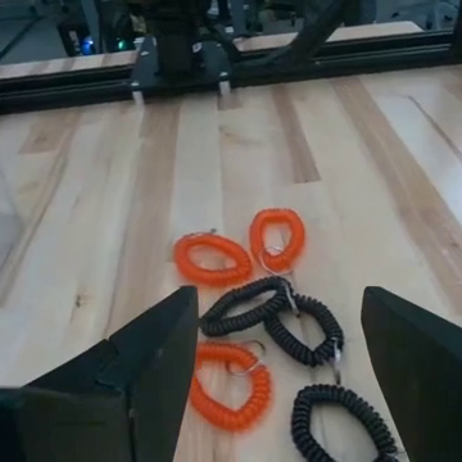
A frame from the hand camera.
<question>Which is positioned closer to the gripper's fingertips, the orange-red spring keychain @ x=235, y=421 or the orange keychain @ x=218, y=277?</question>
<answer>the orange-red spring keychain</answer>
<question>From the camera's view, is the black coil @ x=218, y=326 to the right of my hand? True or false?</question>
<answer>false</answer>
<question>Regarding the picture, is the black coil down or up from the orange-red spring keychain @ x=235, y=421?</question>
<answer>up</answer>
